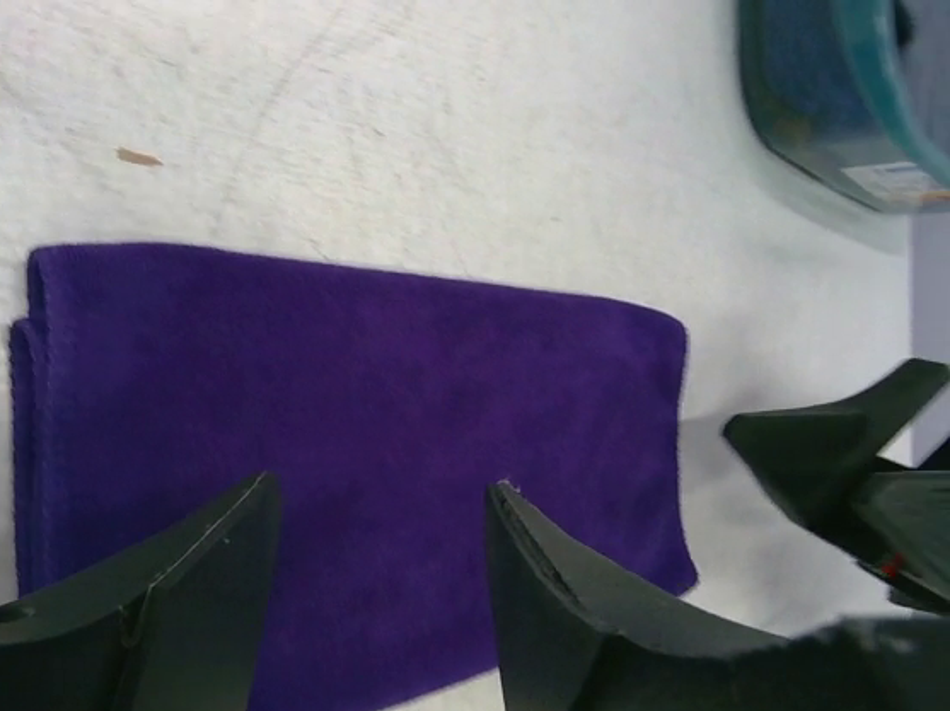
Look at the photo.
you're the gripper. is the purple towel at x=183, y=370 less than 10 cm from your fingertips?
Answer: Yes
